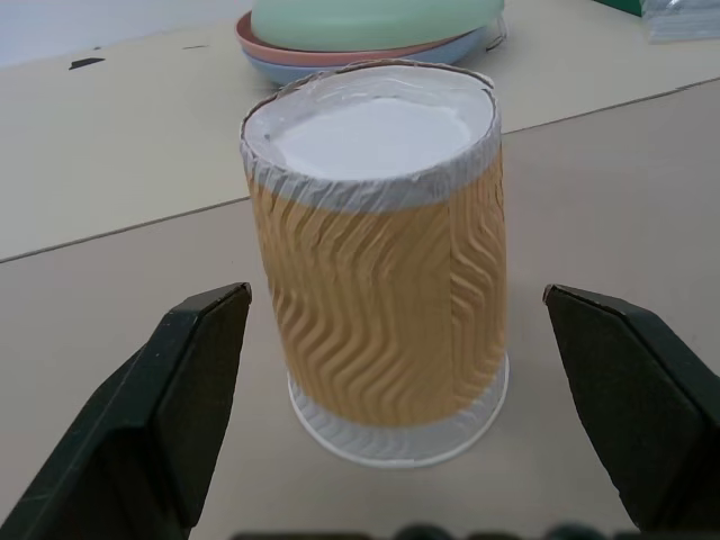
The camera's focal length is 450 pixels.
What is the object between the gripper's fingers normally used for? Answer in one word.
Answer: Drinking
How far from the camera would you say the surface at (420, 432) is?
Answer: Depth: 117 mm.
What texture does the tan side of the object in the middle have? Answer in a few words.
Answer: Wavy raised ridges
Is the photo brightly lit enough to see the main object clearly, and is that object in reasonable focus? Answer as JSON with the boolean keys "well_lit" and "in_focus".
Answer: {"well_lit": true, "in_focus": true}
